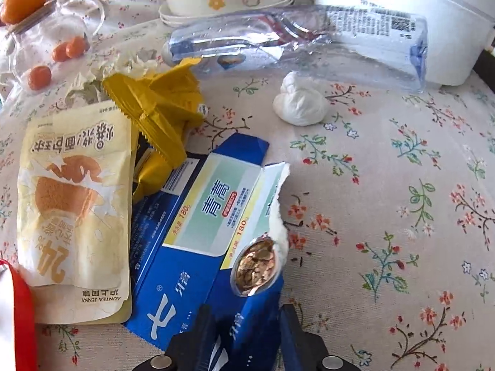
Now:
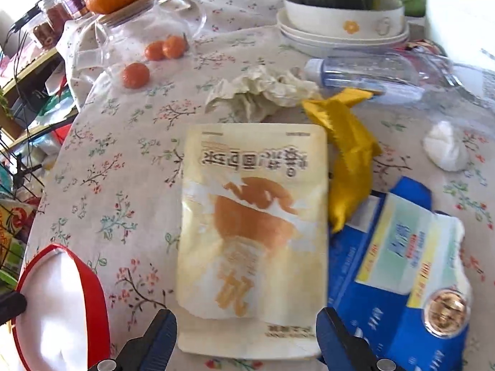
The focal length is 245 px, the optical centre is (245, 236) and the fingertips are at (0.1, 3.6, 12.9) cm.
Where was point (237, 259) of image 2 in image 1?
[53, 230]
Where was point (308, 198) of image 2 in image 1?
[112, 166]
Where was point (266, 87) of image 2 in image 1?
[109, 73]
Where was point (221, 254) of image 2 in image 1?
[38, 227]
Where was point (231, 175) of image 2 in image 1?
[54, 157]
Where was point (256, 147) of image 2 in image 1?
[76, 128]
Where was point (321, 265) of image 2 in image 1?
[122, 227]
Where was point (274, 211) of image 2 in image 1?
[85, 183]
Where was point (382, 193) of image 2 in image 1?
[205, 155]
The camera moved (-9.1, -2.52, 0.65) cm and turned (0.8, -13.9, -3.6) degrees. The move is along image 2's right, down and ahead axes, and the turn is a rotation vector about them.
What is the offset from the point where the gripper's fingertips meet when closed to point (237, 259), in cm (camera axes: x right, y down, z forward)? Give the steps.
Same point in image 1: (53, 230)
Lens distortion: too large to triangulate
Depth by eye: about 15.3 cm
Right of the camera = (x - centre x) * depth / focal length = (237 - 245) * 15.3 / 245 = -0.5 cm
Down from the camera = (y - centre y) * depth / focal length = (259 - 236) * 15.3 / 245 = 1.4 cm
Offset = (right, down, depth) - fingertips = (-0.5, 1.4, 15.3) - (0.1, 3.6, 12.9) = (-0.6, -2.2, 2.4) cm
If I closed now, would that point be between the fingertips? no
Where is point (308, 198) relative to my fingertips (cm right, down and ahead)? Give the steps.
Same point in image 1: (112, 166)
Lens distortion: too large to triangulate
Depth by eye: about 15.6 cm
Right of the camera = (x - centre x) * depth / focal length = (308 - 245) * 15.6 / 245 = 4.0 cm
Down from the camera = (y - centre y) * depth / focal length = (198 - 236) * 15.6 / 245 = -2.4 cm
Offset = (right, down, depth) - fingertips = (4.0, -2.4, 15.6) - (0.1, 3.6, 12.9) = (3.9, -6.0, 2.7) cm
If I closed now, would that point be between the fingertips? no
